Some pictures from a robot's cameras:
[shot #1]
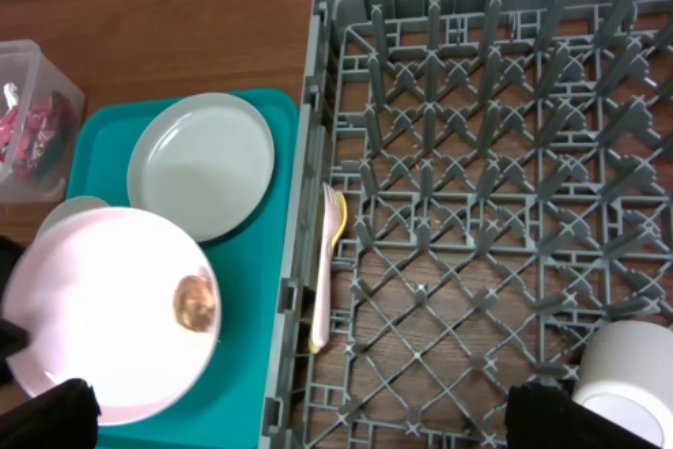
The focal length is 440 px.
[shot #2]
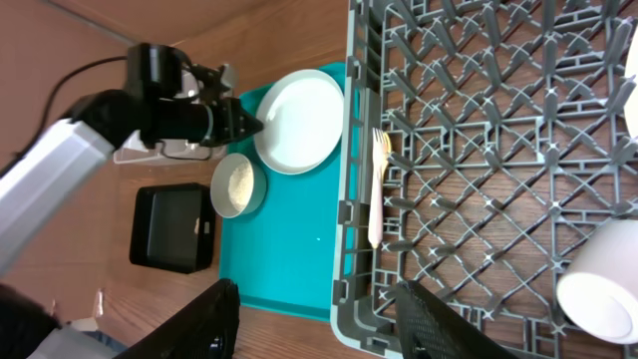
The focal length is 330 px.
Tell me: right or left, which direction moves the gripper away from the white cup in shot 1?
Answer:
left
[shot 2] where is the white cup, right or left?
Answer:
right
